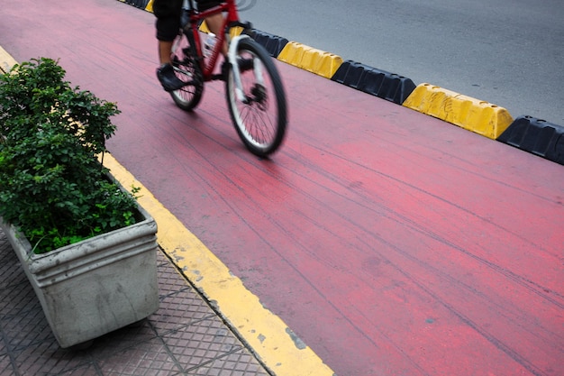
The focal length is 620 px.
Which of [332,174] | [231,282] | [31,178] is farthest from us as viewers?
[332,174]

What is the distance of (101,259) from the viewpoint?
2.62m

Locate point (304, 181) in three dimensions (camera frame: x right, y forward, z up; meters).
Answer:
(0.16, 4.30, 0.04)

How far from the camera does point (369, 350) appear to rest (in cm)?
279

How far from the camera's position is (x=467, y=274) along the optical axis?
10.9ft

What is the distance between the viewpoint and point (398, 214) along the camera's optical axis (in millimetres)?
3895

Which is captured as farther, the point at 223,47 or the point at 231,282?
the point at 223,47

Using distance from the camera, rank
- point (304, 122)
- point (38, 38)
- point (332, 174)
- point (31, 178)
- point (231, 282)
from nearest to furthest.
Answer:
1. point (31, 178)
2. point (231, 282)
3. point (332, 174)
4. point (304, 122)
5. point (38, 38)

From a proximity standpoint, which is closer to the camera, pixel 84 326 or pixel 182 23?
pixel 84 326

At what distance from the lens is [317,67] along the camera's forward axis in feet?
21.9

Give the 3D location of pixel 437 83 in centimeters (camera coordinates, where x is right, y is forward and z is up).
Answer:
(162, 645, 109)

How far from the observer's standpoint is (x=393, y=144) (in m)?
4.91

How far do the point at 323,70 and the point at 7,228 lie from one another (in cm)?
443

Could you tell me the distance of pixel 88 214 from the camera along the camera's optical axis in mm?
2824

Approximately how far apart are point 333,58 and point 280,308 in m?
4.06

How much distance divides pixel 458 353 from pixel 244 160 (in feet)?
7.70

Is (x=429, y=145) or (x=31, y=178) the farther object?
(x=429, y=145)

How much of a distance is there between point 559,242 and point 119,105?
3.93 metres

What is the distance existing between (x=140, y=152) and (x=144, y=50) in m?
3.10

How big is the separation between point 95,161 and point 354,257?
148 centimetres

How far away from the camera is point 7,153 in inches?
108

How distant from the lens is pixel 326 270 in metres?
3.35

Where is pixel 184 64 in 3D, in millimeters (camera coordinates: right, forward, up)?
(-842, 5320, 1063)
